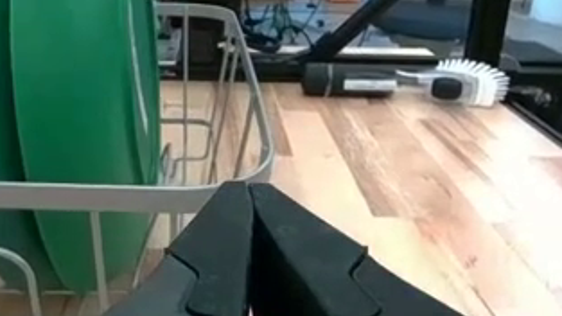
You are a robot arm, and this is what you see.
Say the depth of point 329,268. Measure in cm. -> Around 7.3 centimeters.
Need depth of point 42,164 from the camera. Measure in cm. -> About 23.0 centimeters from the camera.
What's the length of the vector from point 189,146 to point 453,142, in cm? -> It comes to 30.6 centimeters.
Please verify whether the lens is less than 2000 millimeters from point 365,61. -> yes
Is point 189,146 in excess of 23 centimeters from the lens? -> yes
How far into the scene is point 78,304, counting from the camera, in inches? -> Roughly 12.3 inches from the viewpoint.
